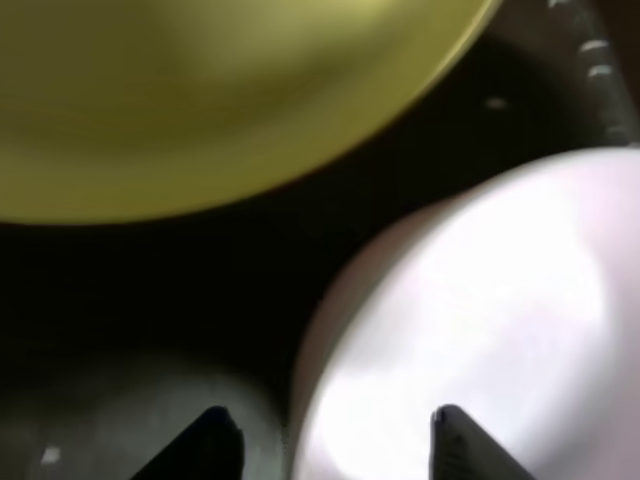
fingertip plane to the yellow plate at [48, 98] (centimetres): 3.2
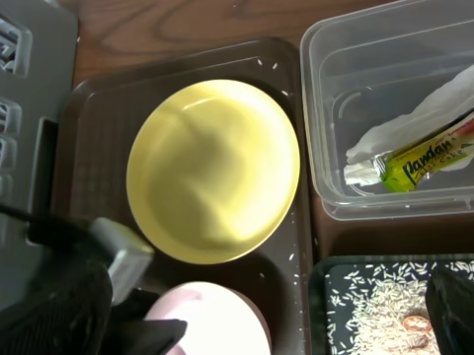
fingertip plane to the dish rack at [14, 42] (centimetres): 31.7
